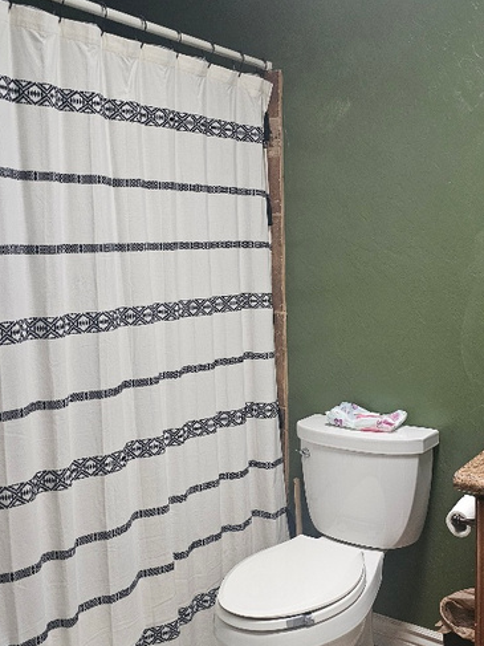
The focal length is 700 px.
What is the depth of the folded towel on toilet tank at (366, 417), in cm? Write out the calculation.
Edge pixels: (325, 413), (404, 424)
True span: about 25.9 cm
Span in the image = sqrt((404 - 325)^2 + (424 - 413)^2) = 80 px
Depth = focal length * true span / span in the image = 700 * 25.9 / 80 = 226.6 cm
